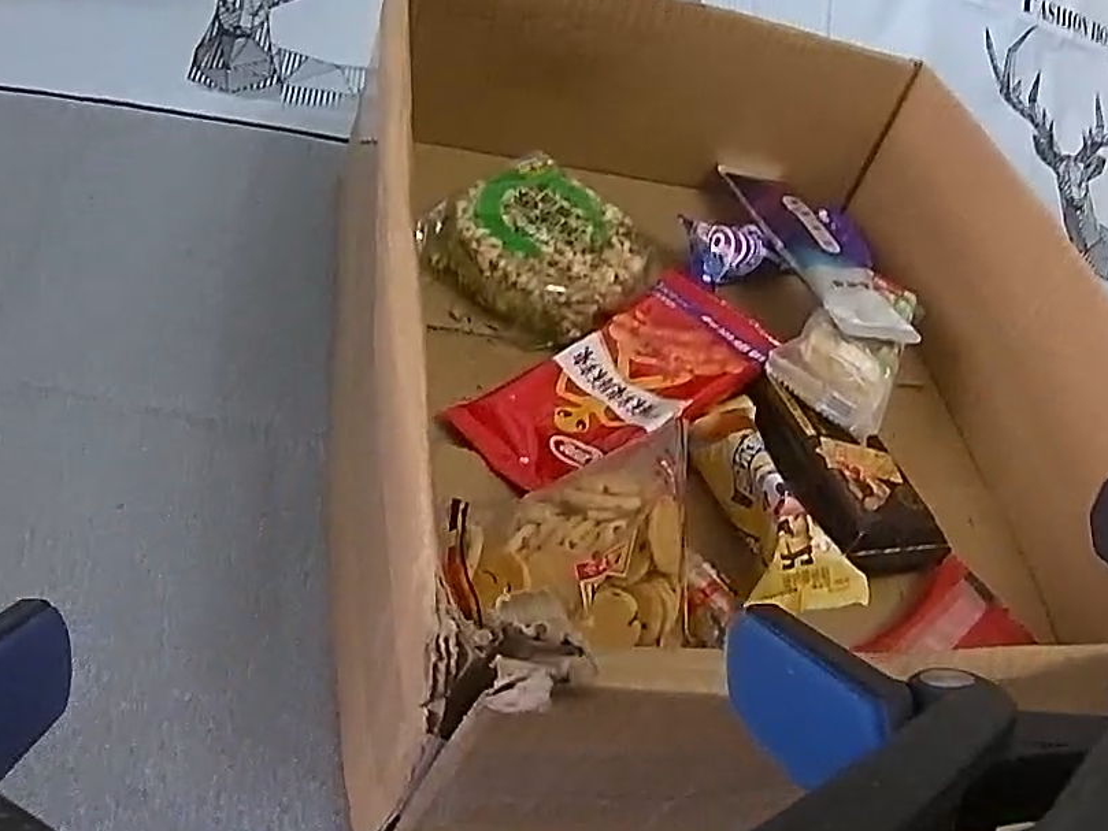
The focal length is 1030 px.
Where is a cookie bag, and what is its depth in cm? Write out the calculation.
Pixel: (527, 240)
Edge pixels: (460, 192), (620, 308)
Size in pixels = sqrt((620 - 460)**2 + (308 - 192)**2) = 198 px
Actual size ~ 8.4 cm
Depth = focal length * actual size / size in pixels = 1030 * 8.4 / 198 = 43.7 cm
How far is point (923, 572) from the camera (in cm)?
35.2
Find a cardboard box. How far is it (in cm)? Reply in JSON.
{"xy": [1030, 394], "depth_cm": 37.9}
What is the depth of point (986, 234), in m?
0.417
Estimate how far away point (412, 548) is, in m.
0.216
